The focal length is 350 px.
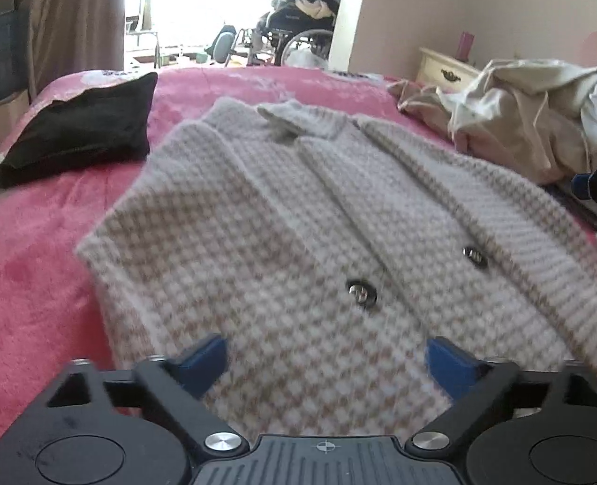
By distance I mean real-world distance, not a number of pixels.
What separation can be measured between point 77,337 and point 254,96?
542 mm

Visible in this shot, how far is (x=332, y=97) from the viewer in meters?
0.671

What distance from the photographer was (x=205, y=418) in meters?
0.070

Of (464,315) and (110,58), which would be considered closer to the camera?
(464,315)

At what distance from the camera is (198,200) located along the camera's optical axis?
0.923 ft

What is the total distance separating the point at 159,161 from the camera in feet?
1.011

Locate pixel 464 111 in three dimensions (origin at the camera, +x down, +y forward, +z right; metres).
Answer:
(-0.250, 0.572, 0.306)

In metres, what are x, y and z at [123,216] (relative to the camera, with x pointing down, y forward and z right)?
(-0.020, 0.240, -0.133)

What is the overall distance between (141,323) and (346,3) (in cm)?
207.6

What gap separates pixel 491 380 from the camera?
77 millimetres

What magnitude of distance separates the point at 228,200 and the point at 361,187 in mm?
135

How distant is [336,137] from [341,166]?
0.359ft

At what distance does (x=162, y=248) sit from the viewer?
240 mm

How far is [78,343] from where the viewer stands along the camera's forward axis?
18.5 cm

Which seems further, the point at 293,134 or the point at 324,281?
the point at 293,134

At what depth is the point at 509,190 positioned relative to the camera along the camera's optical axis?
38.5 centimetres

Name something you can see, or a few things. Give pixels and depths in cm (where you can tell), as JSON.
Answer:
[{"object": "pink blanket", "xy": [21, 277]}, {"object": "cardigan", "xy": [289, 249], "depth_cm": 26.4}]

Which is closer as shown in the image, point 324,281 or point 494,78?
point 324,281
